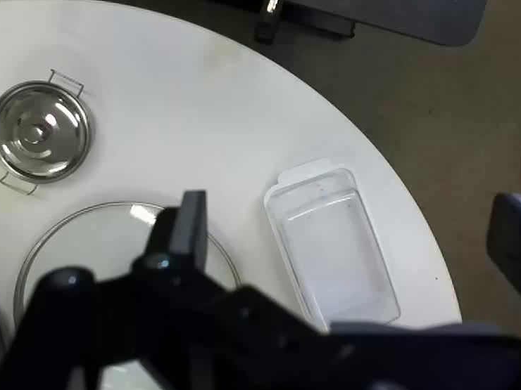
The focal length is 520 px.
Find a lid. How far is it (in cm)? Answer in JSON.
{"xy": [39, 130], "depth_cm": 49.8}
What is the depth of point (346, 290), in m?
0.527
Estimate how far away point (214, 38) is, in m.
0.523
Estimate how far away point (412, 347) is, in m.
0.093
